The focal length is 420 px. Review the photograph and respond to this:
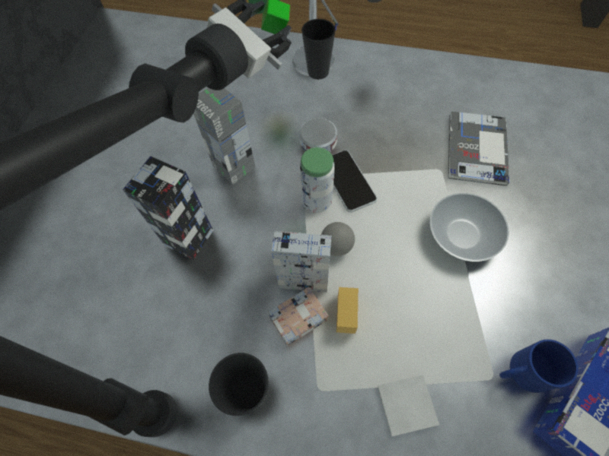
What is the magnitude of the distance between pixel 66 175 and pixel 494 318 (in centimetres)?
93.8

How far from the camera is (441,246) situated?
0.798m

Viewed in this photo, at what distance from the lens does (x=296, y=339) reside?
0.760 metres

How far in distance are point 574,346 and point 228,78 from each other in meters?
0.730

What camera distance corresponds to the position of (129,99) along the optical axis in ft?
1.384

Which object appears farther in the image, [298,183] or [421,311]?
[298,183]

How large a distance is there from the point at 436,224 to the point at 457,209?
6.0 centimetres

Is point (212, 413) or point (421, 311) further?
point (421, 311)

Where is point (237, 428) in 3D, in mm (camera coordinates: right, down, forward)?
(-112, 332, 703)

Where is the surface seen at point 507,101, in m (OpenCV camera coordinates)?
(0.486, -0.303, 1.016)

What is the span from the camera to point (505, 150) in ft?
3.064

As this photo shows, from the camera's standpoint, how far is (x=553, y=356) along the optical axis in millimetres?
717

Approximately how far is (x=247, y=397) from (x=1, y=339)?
0.456 m

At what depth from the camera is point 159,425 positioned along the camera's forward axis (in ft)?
2.217

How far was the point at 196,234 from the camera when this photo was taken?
813 millimetres

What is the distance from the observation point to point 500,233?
824mm

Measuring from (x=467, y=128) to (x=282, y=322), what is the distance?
0.608 m

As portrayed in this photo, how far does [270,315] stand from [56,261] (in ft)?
1.488

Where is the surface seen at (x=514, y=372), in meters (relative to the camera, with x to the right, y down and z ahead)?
(0.333, 0.228, 0.671)

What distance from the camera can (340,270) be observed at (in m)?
0.826

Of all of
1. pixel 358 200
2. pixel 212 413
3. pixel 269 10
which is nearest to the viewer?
pixel 269 10

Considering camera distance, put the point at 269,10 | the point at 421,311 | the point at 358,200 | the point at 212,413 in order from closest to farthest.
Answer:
the point at 269,10
the point at 212,413
the point at 421,311
the point at 358,200
